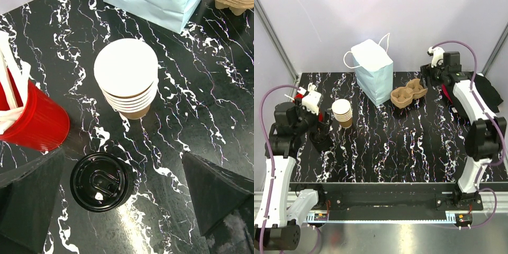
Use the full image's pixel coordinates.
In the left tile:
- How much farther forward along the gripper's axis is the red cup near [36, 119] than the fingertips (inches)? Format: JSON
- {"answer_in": 5.2}
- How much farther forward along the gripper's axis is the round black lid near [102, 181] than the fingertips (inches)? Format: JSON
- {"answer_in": 2.6}
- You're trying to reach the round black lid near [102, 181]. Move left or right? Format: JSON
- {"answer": "left"}
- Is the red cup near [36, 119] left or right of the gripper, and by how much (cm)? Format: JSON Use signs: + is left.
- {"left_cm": 13.7}
